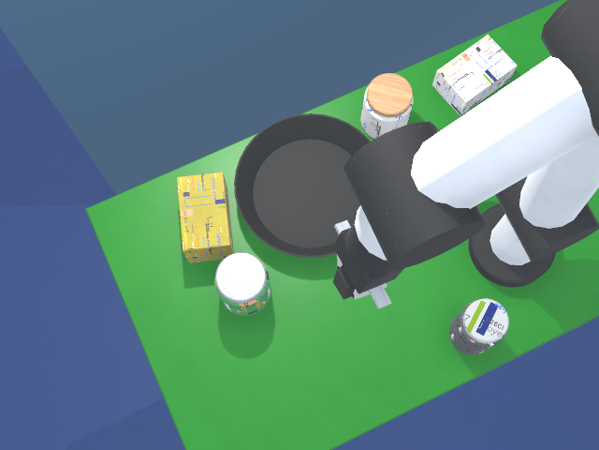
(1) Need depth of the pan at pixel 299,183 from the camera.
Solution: Roughly 1.27 m.
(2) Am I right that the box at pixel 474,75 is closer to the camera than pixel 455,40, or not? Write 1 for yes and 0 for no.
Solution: 1
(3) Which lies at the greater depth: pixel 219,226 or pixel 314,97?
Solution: Pixel 314,97.
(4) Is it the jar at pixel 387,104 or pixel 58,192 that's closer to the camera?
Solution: The jar at pixel 387,104.
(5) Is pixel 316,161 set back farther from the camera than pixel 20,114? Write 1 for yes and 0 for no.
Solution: 0
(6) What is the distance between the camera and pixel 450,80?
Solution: Roughly 1.27 m.
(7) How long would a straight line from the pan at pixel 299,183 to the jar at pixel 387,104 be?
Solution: Roughly 0.19 m.
